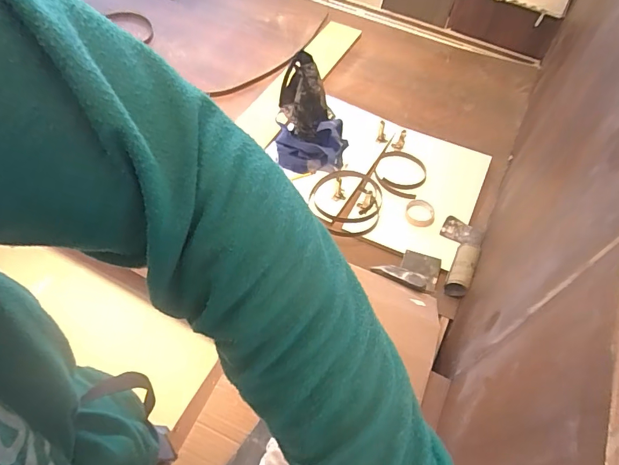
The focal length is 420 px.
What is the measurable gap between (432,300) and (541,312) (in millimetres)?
548

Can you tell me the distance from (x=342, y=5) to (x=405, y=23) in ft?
0.954

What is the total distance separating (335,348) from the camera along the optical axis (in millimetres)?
202

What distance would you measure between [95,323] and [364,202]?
37.04 inches

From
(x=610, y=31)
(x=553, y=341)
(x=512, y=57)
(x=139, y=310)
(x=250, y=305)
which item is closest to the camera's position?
(x=250, y=305)

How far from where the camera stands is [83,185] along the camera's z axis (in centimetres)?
16.4

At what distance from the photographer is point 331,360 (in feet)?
0.659

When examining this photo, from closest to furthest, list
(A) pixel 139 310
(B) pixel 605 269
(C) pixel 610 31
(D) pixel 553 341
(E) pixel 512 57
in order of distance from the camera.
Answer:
(B) pixel 605 269
(D) pixel 553 341
(C) pixel 610 31
(A) pixel 139 310
(E) pixel 512 57

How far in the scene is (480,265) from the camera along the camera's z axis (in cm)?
106.8

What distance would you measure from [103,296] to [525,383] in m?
1.289

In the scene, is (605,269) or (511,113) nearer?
(605,269)

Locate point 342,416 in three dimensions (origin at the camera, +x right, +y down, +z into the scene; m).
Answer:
(0.016, 0.088, 0.202)

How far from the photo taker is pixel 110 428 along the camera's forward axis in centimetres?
42.7

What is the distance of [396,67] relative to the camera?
64.00 inches

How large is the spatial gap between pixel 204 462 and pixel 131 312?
0.818 metres

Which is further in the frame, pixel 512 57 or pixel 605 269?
pixel 512 57

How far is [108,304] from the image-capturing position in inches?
54.56

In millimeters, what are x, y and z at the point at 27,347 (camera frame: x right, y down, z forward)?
(-173, 71, 260)

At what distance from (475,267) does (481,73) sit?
90.9cm

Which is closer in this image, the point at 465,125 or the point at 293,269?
the point at 293,269

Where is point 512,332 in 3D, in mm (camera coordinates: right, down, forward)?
(282, 140, 590)

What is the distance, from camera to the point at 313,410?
20.2cm

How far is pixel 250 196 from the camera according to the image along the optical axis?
0.644 feet
